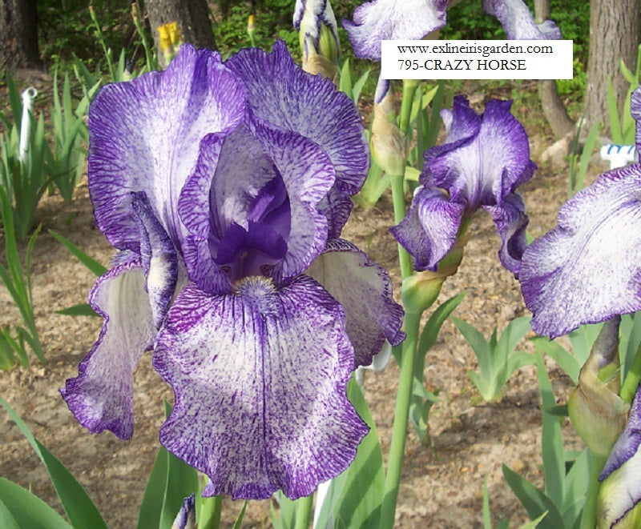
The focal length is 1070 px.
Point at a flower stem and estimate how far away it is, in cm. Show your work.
Position in the image: (401, 420)
Edges: (386, 527), (413, 314)
Apparent span = sqrt((413 - 386)^2 + (527 - 314)^2) = 215 px
Physical span: about 10.9 cm
Depth = focal length * physical span / apparent span = 1070 * 10.9 / 215 = 54.2 cm
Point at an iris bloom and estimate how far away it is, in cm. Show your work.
Position in the image: (234, 270)
Edges: (211, 52), (260, 497)
Apparent span = sqrt((260 - 211)^2 + (497 - 52)^2) = 448 px
Physical span: about 16.4 cm
Depth = focal length * physical span / apparent span = 1070 * 16.4 / 448 = 39.2 cm
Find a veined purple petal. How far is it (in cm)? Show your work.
Position in the image: (260, 386)
Edges: (235, 286), (292, 497)
Apparent span = sqrt((292 - 235)^2 + (497 - 286)^2) = 219 px
Physical span: about 7.7 cm
Depth = focal length * physical span / apparent span = 1070 * 7.7 / 219 = 37.6 cm
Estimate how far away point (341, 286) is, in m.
0.429
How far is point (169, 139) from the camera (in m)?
0.393
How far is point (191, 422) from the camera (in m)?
0.371
